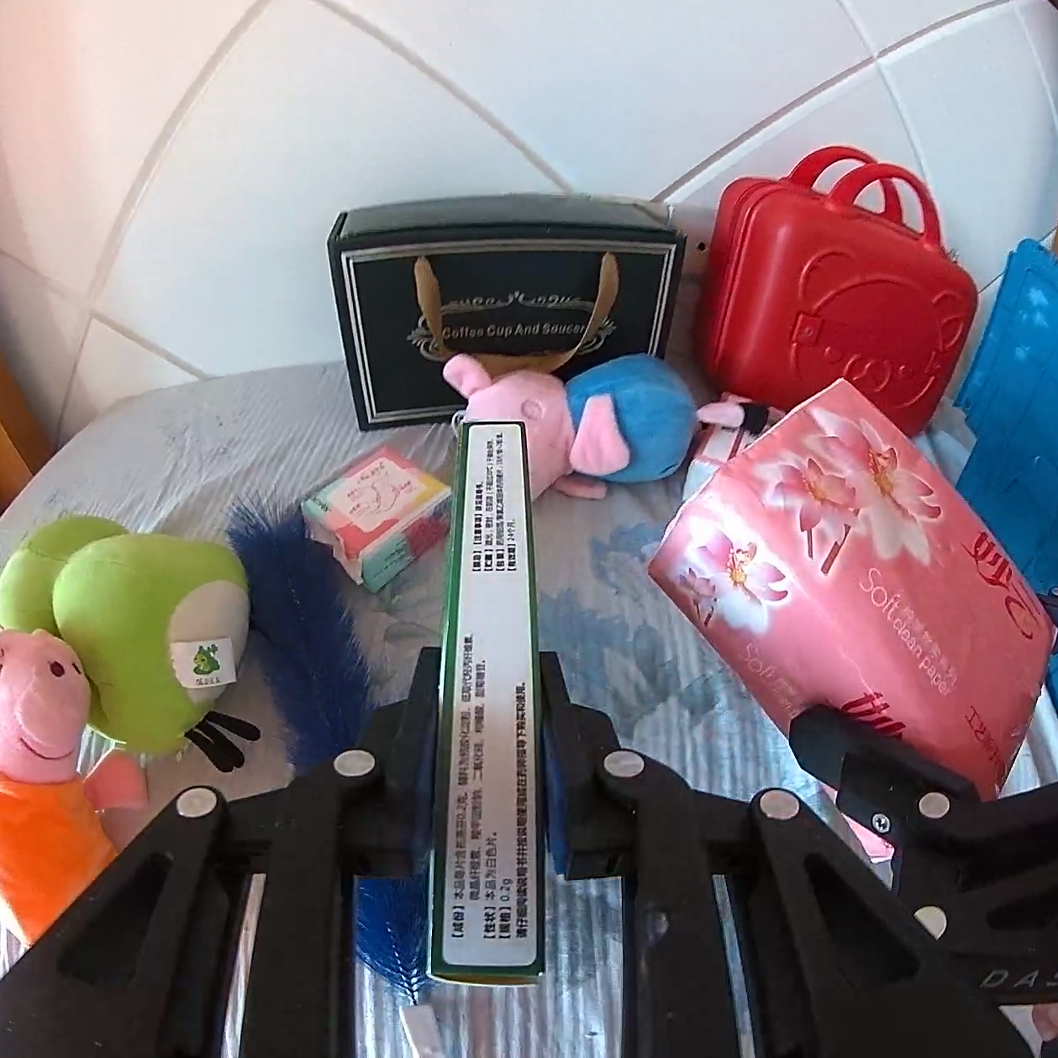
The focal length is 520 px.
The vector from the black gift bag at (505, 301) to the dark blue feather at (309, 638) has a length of 27.8 cm.
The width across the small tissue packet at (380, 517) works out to 8.4 cm.
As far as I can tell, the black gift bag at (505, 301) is 36.8 cm from the camera.
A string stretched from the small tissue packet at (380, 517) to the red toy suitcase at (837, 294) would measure 41.0 cm.
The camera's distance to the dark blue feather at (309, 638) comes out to 30.1 cm.
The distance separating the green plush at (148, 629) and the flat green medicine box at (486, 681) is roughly 19.9 cm.
